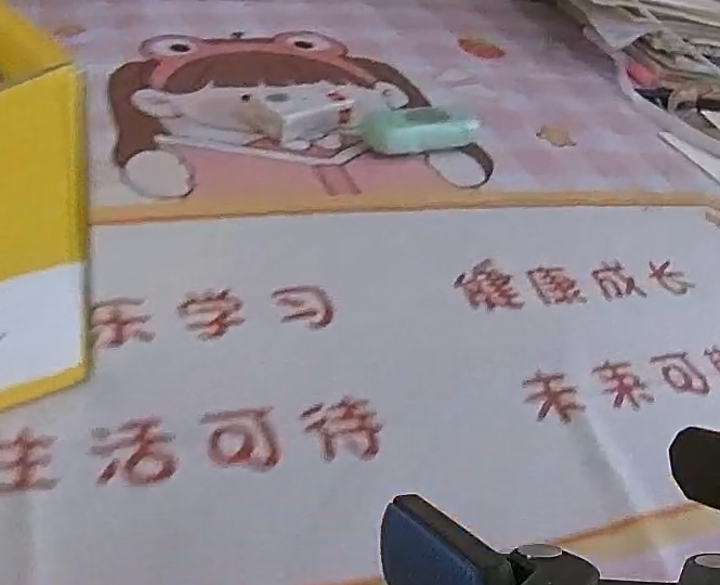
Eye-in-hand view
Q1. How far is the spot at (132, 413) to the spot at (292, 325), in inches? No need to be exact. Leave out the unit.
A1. 3

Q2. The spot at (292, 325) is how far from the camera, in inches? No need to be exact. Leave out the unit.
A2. 12

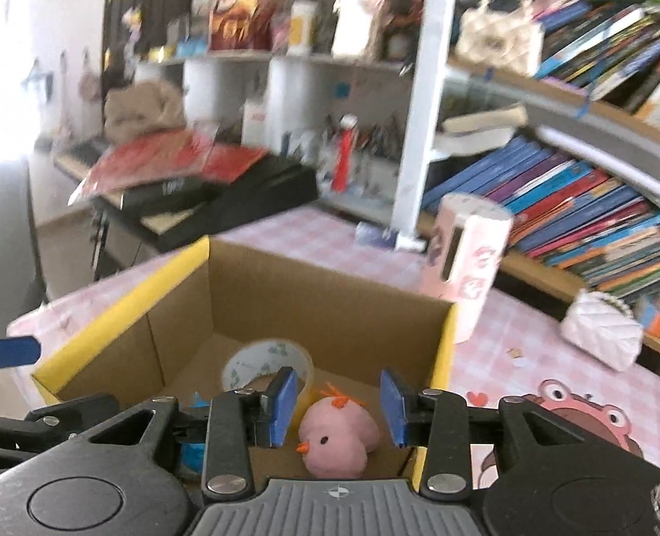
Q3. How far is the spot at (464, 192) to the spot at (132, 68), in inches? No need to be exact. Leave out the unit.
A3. 74

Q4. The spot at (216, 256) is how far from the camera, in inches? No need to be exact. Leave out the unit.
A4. 14

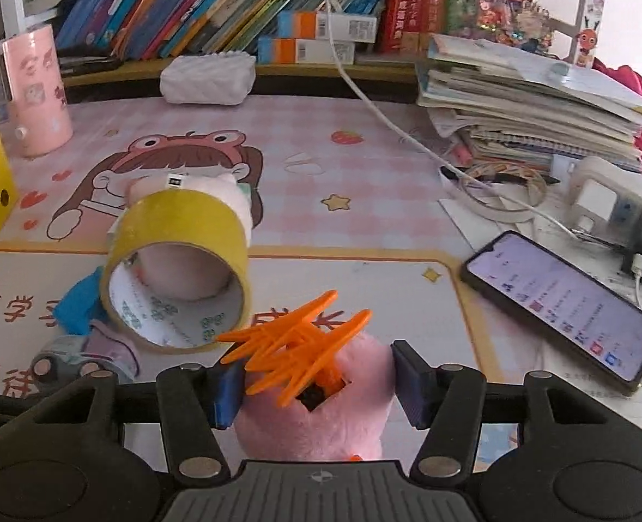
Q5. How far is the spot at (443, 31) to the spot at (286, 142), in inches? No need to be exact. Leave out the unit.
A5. 16

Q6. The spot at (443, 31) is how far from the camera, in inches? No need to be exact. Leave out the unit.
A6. 24

